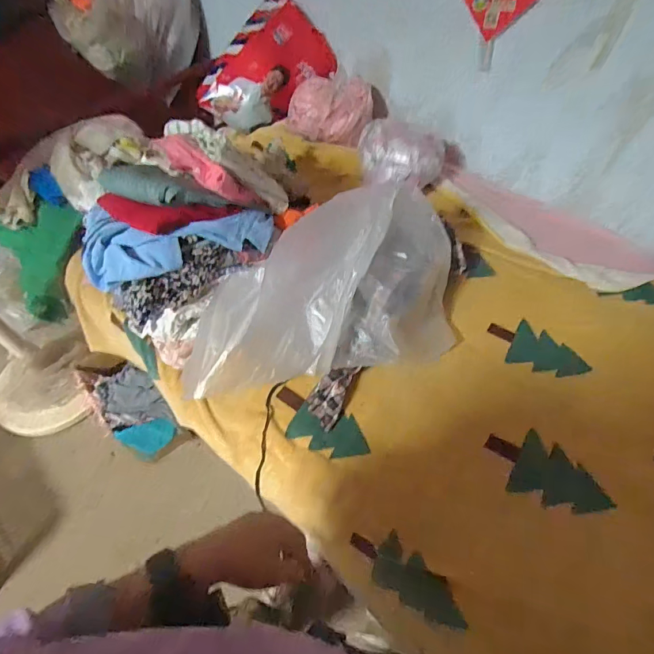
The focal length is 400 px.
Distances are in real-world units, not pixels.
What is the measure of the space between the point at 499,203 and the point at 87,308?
1212 mm

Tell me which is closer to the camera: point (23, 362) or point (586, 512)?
point (586, 512)

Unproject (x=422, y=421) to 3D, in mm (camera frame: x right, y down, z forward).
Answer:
(184, 183, 773)

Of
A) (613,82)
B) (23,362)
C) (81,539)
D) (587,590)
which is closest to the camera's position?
(587,590)

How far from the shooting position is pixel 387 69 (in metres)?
1.264

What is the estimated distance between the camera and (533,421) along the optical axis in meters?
0.753

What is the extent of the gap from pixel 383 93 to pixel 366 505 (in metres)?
1.234

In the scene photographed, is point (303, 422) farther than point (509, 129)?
No

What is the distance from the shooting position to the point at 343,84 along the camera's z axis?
1218 millimetres

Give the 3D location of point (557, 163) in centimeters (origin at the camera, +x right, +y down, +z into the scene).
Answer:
(62.6, -44.5, 108.6)

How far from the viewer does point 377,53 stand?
126.4cm

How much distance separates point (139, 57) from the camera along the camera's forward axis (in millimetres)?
1483

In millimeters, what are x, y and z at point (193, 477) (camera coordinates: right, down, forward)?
(-451, 507, 1345)

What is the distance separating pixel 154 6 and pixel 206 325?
143.1cm

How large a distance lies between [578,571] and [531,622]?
0.110 metres

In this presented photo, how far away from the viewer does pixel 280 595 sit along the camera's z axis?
105.9 cm

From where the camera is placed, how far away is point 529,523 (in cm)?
68.5

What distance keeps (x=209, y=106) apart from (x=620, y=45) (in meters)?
1.140

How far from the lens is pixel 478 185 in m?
1.252

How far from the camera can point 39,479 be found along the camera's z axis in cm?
134.9

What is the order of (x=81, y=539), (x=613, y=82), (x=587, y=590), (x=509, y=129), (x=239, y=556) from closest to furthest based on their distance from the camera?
(x=239, y=556)
(x=587, y=590)
(x=613, y=82)
(x=509, y=129)
(x=81, y=539)

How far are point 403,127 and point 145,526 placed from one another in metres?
1.437

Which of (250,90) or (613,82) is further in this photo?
(250,90)
